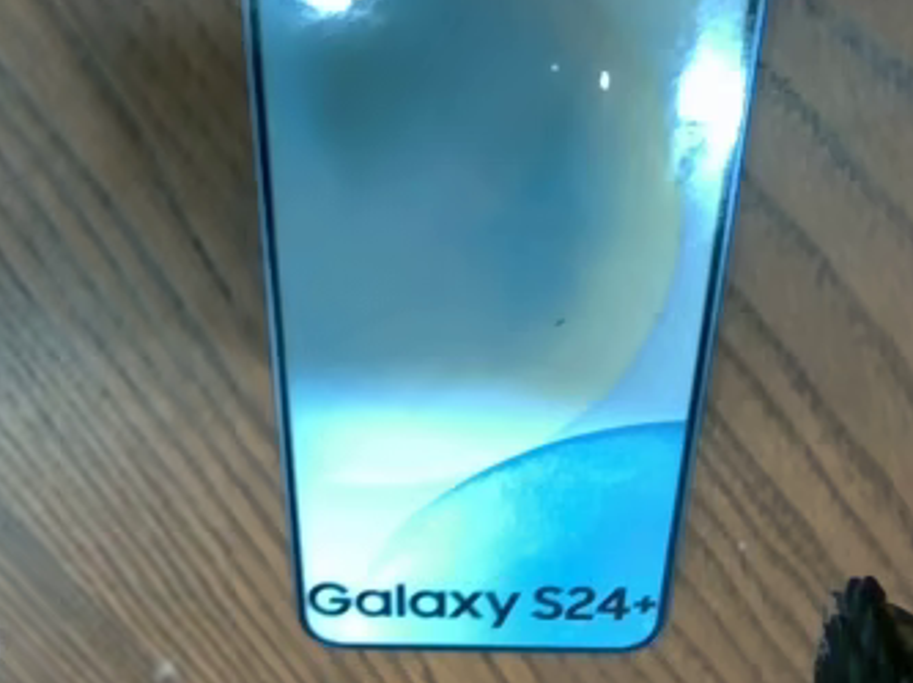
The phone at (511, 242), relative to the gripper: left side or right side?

right

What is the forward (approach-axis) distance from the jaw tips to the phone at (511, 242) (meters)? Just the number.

0.065

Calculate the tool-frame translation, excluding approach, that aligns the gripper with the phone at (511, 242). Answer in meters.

right by 0.016 / up by 0.021

